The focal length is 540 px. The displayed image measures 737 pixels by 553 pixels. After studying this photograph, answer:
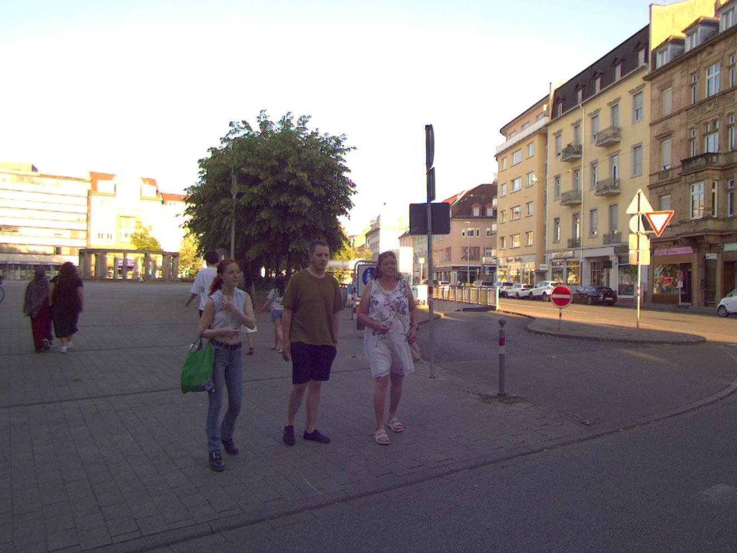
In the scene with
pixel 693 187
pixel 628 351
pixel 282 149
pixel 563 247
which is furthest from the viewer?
pixel 563 247

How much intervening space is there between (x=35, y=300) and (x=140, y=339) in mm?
1983

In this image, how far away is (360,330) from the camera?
17.4 ft

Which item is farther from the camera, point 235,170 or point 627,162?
point 627,162

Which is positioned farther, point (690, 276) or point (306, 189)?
point (690, 276)

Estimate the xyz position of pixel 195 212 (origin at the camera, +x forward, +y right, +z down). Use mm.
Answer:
(25345, -7912, -2826)

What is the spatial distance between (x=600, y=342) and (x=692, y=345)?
2205 millimetres

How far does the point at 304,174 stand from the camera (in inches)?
718

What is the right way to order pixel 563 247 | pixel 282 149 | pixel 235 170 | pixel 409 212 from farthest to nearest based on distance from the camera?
pixel 563 247, pixel 235 170, pixel 282 149, pixel 409 212

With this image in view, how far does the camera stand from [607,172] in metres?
43.9

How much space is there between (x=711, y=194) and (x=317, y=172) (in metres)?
26.0

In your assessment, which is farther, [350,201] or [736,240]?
[736,240]

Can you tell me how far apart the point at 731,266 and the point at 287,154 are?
28581mm

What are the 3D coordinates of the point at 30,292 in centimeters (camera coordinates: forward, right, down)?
(998, -603, 27)

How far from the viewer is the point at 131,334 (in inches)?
470

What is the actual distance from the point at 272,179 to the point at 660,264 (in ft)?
104

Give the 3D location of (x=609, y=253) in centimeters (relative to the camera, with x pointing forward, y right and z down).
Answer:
(4339, 1955, -178)

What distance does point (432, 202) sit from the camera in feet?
25.9

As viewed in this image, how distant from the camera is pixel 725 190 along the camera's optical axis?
3196cm

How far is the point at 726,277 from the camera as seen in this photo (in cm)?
3208

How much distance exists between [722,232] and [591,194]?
15056 mm

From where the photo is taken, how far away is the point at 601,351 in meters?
11.4

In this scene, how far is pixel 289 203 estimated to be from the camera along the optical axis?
61.1ft
